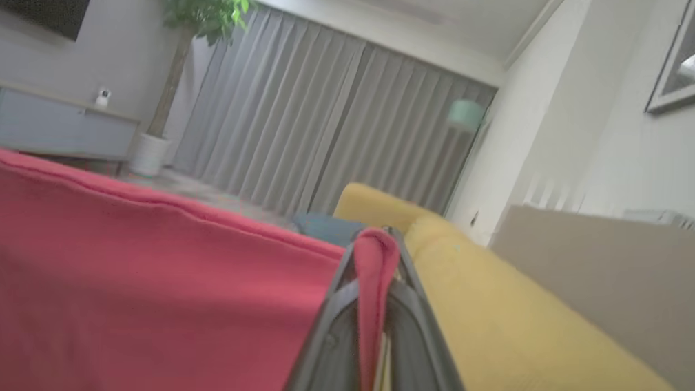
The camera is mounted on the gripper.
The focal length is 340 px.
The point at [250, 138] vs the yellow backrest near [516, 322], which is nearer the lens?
The yellow backrest near [516, 322].
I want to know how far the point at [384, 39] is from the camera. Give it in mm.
3615 mm.
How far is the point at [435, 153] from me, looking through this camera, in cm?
356.9 cm.
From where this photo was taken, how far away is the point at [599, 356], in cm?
36.0 cm.
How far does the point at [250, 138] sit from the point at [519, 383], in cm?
385.7 cm.
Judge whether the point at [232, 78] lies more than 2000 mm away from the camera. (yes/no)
Yes.
